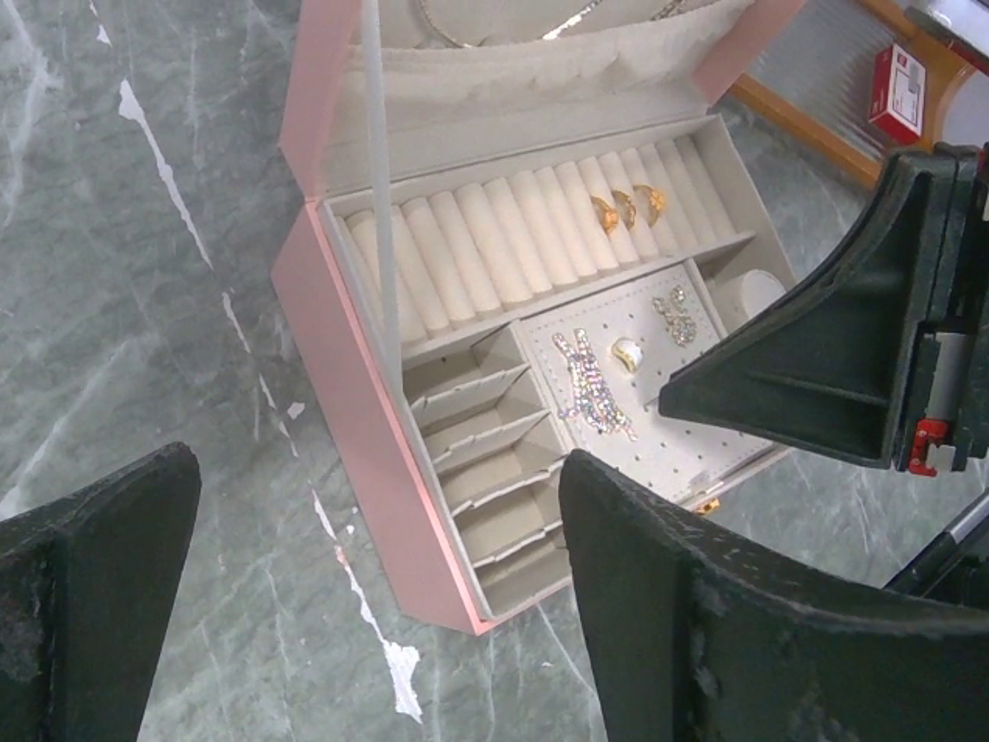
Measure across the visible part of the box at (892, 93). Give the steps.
True size ≈ 3.9 cm
Endpoints: (872, 93), (922, 95)
Size in the image = sqrt((922 - 872)^2 + (95 - 93)^2) = 50 px
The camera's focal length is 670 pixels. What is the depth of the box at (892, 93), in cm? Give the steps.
Depth = focal length * true size / size in the image = 670 * 3.9 / 50 = 52.3 cm
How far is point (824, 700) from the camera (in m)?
0.06
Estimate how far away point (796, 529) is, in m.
0.41
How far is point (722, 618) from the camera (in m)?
0.07
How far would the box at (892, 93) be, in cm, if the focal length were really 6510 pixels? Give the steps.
Depth = focal length * true size / size in the image = 6510 * 3.9 / 50 = 507.8 cm
